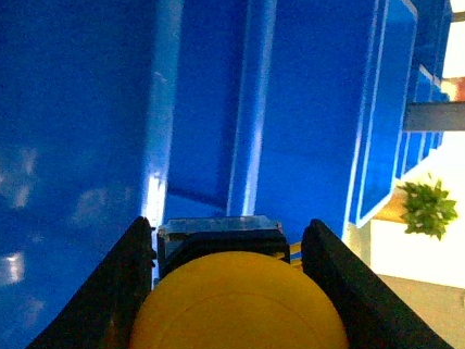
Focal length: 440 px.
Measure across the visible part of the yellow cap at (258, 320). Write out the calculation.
Real size ~ 3.5 cm
Opposite edges: (135, 320), (340, 320)
Apparent size = 340 - 135 = 205 px
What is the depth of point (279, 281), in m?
0.071
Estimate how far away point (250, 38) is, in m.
0.280
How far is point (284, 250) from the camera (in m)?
0.087
